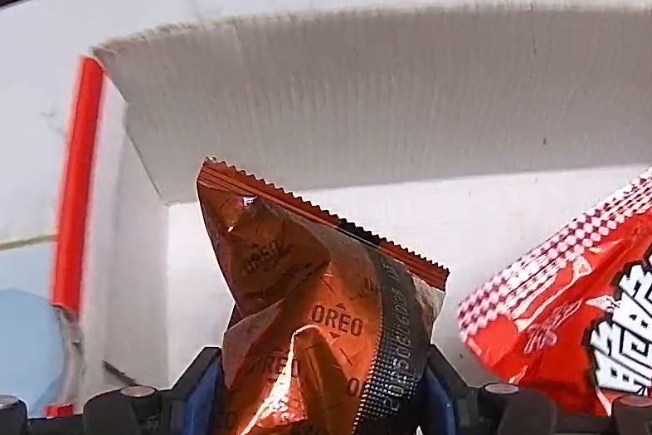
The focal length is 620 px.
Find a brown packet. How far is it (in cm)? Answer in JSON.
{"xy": [323, 350], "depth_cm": 12.8}
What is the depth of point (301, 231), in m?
0.151
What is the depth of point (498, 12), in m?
0.208
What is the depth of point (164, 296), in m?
0.274
